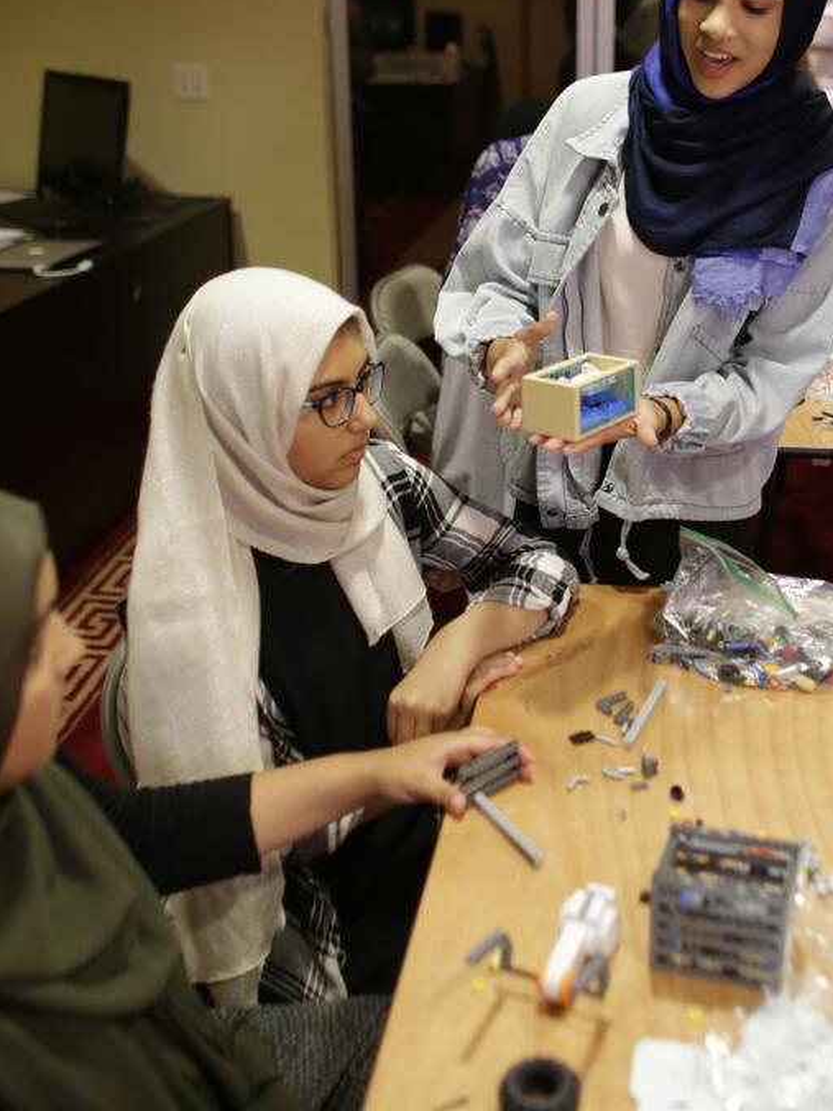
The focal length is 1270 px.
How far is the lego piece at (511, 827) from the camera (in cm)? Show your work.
Opposite edges: (472, 794), (542, 867)
True size ≈ 10.5 cm
Apparent size = √((542 − 472)² + (867 − 794)²) = 101 px
Distance = focal length × true size / apparent size = 1270 × 10.5 / 101 = 132.0 cm
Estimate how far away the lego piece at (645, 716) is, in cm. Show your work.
Opposite edges: (664, 679), (624, 745)
True size ≈ 9.3 cm
Apparent size = √((664 − 624)² + (745 − 679)²) = 77 px
Distance = focal length × true size / apparent size = 1270 × 9.3 / 77 = 153.4 cm
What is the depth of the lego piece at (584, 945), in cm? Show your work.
Opposite edges: (597, 883), (562, 1007)
True size ≈ 11.7 cm
Apparent size = √((597 − 562)² + (1007 − 883)²) = 129 px
Distance = focal length × true size / apparent size = 1270 × 11.7 / 129 = 115.2 cm
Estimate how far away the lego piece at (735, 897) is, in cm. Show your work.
Opposite edges: (734, 832), (708, 979)
True size ≈ 13.5 cm
Apparent size = √((734 − 708)² + (979 − 832)²) = 149 px
Distance = focal length × true size / apparent size = 1270 × 13.5 / 149 = 115.1 cm
